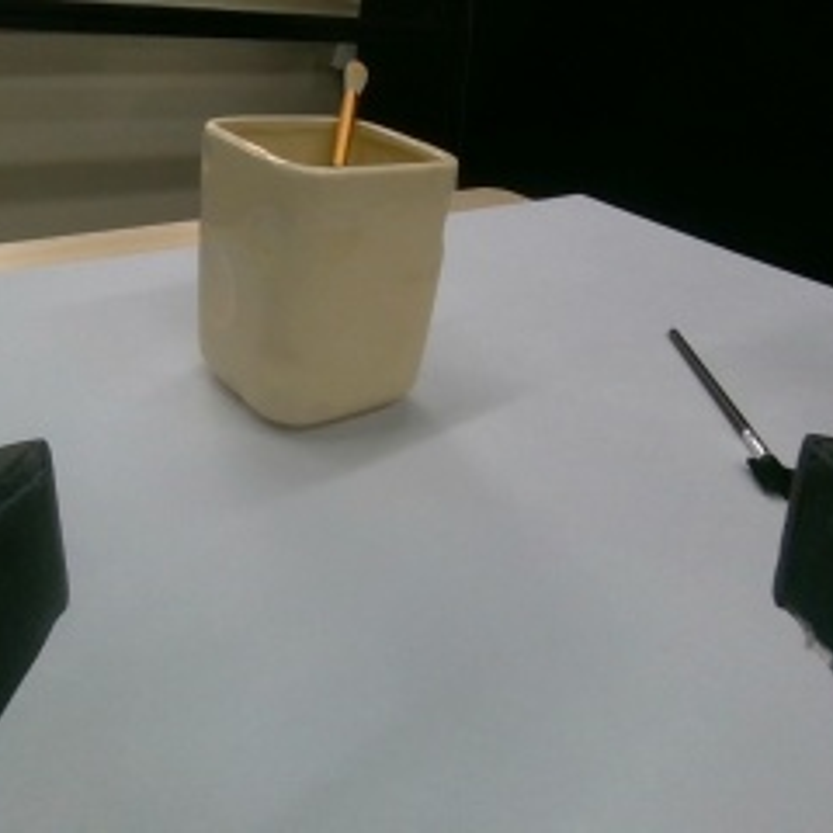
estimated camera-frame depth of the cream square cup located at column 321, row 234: 26.4 centimeters.
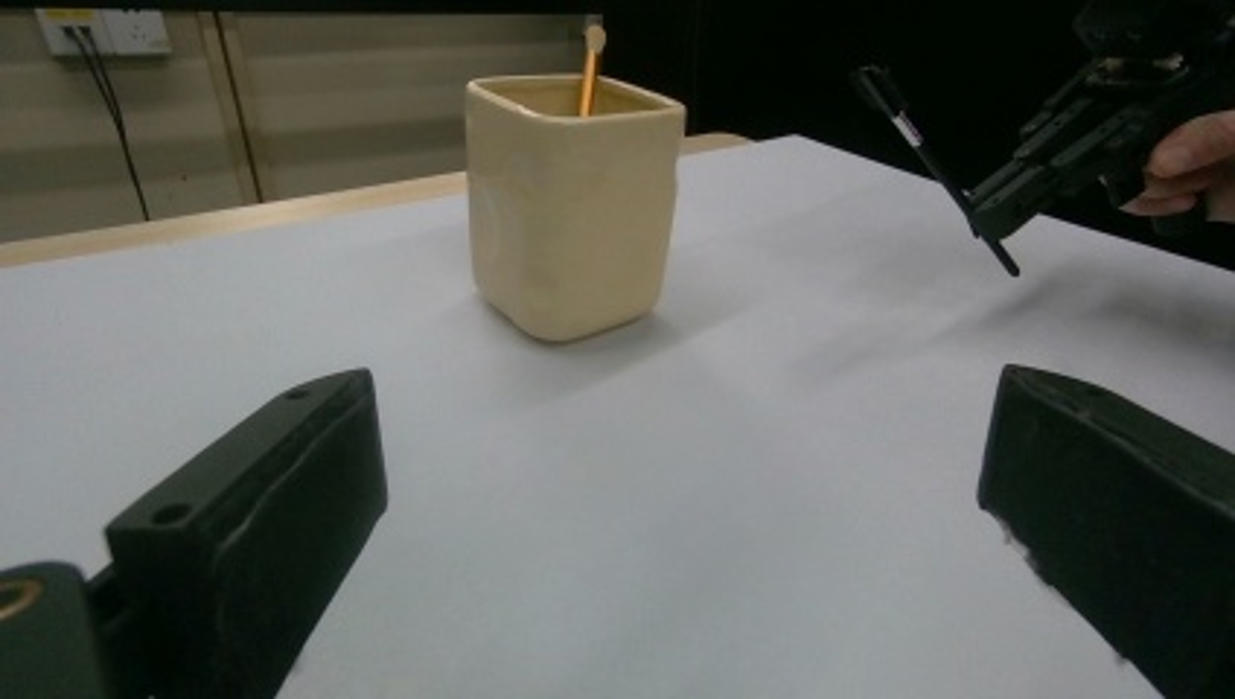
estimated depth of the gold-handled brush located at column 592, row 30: 32.0 centimeters.
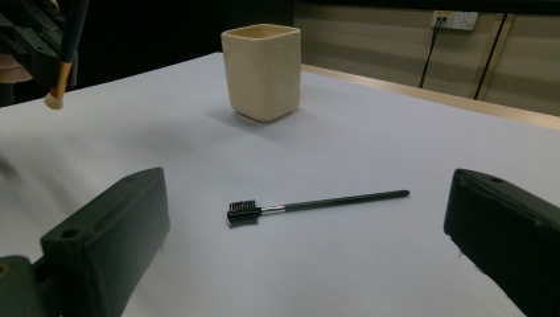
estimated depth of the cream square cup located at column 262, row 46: 32.9 centimeters.
